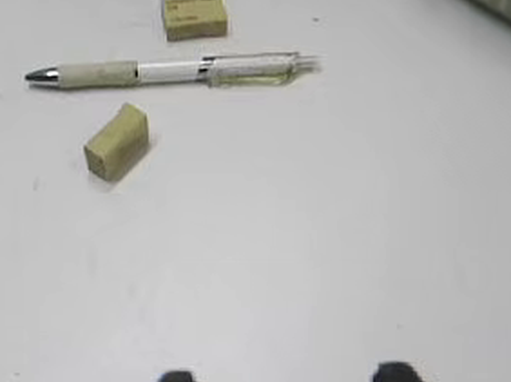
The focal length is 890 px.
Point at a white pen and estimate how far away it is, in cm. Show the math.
Location: (252, 67)
Endpoints: (26, 76), (317, 66)
Size in pixels = sqrt((317 - 26)^2 + (76 - 66)^2) = 291 px
True size ≈ 14.5 cm
Distance = focal length * true size / size in pixels = 890 * 14.5 / 291 = 44.3 cm
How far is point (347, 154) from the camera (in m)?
0.436
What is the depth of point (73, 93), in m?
0.441
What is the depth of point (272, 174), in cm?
42.7
